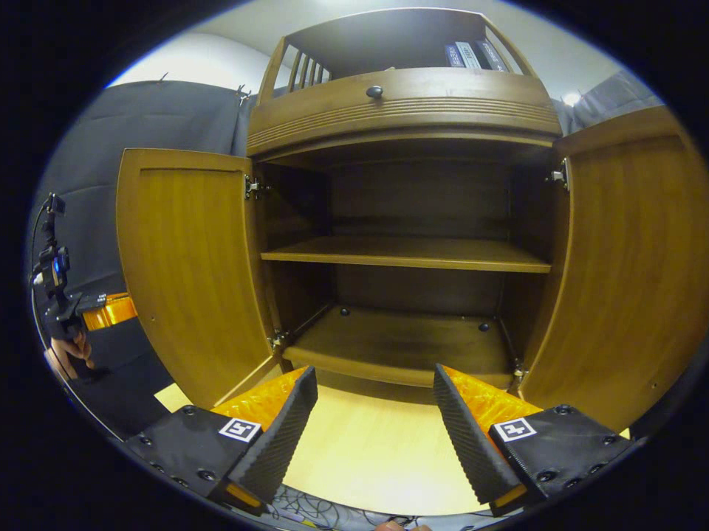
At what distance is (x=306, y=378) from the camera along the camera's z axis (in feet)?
0.40

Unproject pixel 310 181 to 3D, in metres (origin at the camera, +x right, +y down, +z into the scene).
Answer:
(-0.071, -0.148, 0.345)

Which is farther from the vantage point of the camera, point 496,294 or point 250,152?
point 496,294

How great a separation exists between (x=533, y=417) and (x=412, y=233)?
342mm

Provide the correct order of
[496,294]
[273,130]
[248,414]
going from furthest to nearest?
1. [496,294]
2. [273,130]
3. [248,414]

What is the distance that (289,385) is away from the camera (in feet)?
0.36

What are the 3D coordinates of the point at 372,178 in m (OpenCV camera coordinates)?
(0.027, -0.162, 0.362)

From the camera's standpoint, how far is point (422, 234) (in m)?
0.36

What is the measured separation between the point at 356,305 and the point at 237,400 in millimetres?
362

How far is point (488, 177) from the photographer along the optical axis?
0.948 ft

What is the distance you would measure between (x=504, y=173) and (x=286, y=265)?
35.2 centimetres

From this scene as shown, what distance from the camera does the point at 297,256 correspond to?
25.6 cm

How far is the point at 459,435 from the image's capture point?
0.220 ft

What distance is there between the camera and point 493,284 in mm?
332

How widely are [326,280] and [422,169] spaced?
271 mm

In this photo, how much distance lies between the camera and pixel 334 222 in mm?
408
